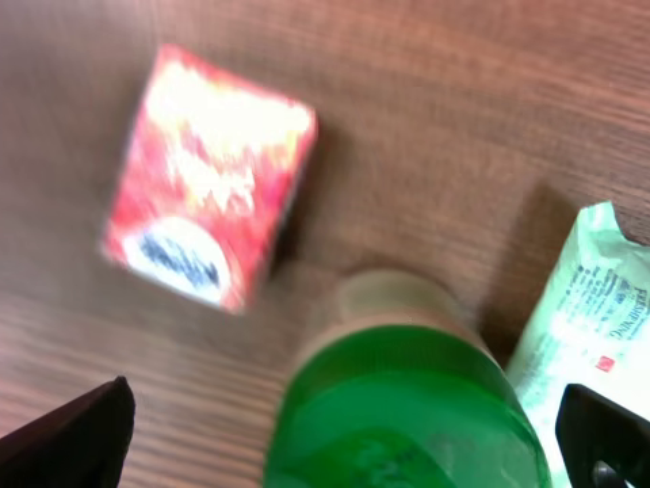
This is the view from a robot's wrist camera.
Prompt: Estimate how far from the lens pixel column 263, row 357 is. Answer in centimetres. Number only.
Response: 18.4

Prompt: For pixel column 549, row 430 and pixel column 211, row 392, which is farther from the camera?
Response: pixel column 211, row 392

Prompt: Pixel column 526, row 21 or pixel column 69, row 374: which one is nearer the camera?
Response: pixel column 526, row 21

